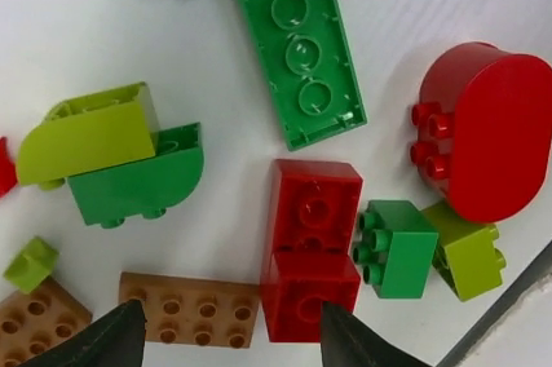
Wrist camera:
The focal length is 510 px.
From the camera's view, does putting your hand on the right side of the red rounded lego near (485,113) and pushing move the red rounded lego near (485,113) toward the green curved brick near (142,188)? Yes.
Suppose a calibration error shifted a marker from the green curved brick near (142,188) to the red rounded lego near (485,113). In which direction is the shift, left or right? Right.
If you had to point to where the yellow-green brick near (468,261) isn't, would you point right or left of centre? Left.
